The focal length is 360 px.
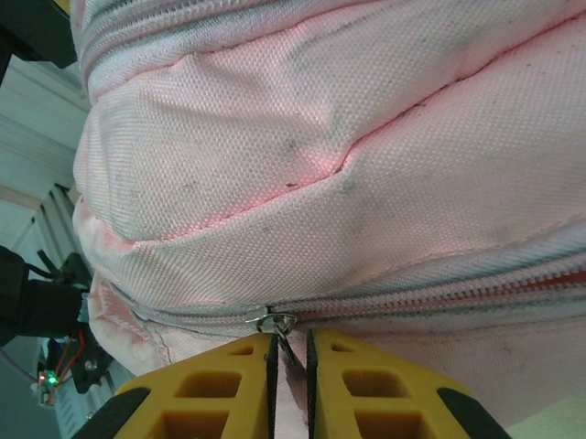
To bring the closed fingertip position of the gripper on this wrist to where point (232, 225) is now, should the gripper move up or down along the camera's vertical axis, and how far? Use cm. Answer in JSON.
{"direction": "up", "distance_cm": 3.4}

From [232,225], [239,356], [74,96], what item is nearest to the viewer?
[239,356]

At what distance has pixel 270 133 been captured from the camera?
90 millimetres

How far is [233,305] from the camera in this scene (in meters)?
0.113

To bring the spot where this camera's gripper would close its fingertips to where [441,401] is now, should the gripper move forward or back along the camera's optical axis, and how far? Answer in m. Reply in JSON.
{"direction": "back", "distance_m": 0.035}

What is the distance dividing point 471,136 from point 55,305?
45.9 cm

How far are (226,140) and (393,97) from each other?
0.043 m

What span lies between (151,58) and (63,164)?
26.18 inches

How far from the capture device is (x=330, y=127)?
8.7 centimetres

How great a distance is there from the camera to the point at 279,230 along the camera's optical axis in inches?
3.83

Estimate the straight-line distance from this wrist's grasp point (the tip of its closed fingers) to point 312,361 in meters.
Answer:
0.016

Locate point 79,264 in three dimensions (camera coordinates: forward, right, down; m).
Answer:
(0.493, -0.299, 0.064)

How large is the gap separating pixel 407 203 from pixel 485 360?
6.8 cm

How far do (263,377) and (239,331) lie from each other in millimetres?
54

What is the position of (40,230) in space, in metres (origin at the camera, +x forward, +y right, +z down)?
(0.618, -0.443, 0.022)

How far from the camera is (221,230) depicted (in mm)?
99

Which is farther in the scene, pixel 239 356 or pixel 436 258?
pixel 436 258

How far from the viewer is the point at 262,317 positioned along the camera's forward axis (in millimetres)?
113

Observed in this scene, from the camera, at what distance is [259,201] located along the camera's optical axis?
9.8 centimetres

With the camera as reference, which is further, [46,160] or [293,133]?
[46,160]

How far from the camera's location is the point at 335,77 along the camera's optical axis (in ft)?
0.270

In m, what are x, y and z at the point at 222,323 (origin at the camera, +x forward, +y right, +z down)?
(0.119, -0.024, 0.035)

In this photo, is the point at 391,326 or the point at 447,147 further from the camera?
the point at 391,326

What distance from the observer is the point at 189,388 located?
0.068m

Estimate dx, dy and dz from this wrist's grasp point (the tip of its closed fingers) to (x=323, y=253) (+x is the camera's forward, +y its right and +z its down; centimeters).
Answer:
(0.8, 0.7, -2.6)

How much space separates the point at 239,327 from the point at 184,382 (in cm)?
5.2

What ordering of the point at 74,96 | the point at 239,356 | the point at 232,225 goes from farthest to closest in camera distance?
the point at 74,96 > the point at 232,225 > the point at 239,356
